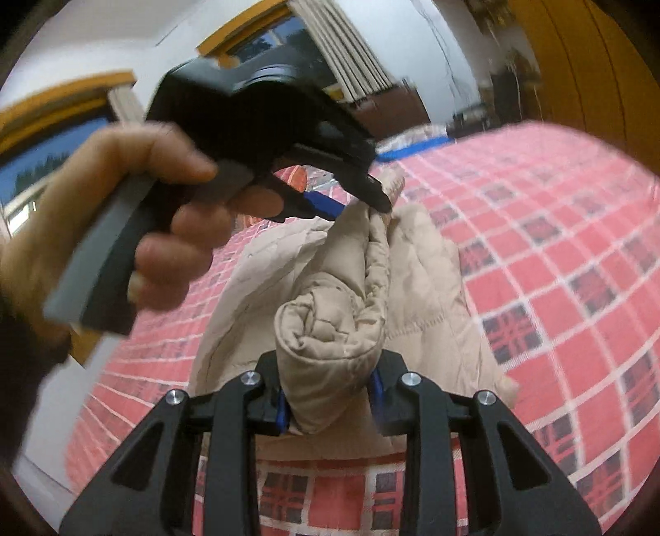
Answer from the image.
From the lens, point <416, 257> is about 8.5 inches away.
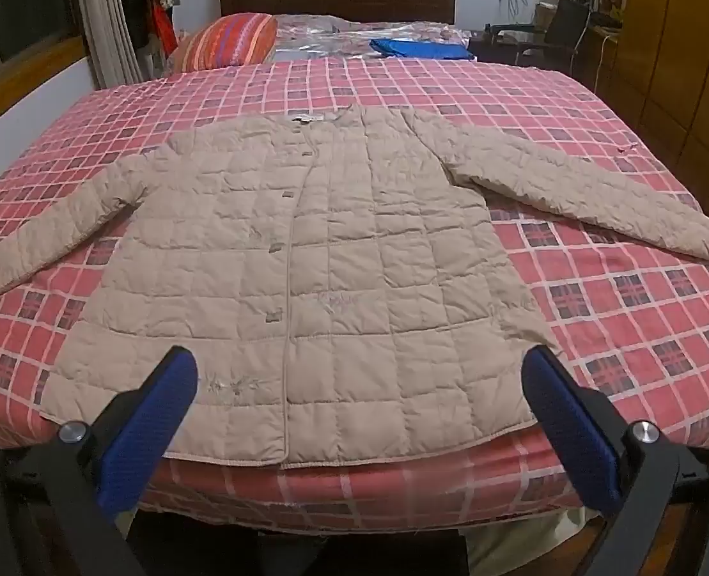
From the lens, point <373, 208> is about 18.3 inches away.
